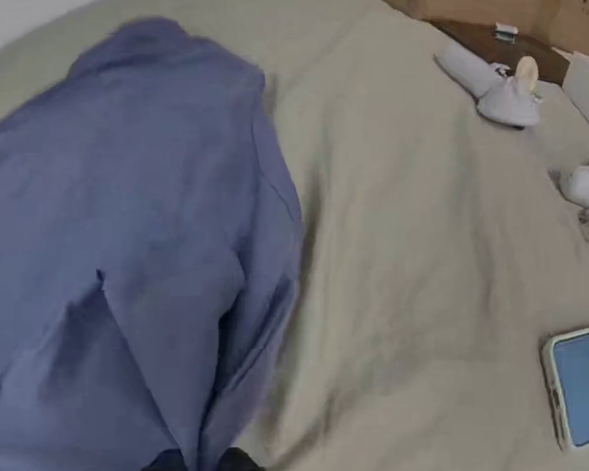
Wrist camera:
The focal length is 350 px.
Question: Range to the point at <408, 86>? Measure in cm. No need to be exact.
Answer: 35 cm.

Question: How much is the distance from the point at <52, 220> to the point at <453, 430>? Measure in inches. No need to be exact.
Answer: 13 in.

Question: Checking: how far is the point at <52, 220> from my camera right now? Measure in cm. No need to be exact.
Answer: 25 cm.

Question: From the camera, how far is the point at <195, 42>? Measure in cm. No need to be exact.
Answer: 39 cm.

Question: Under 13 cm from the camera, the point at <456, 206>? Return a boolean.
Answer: False

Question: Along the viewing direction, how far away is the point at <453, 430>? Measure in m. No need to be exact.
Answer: 0.17 m.

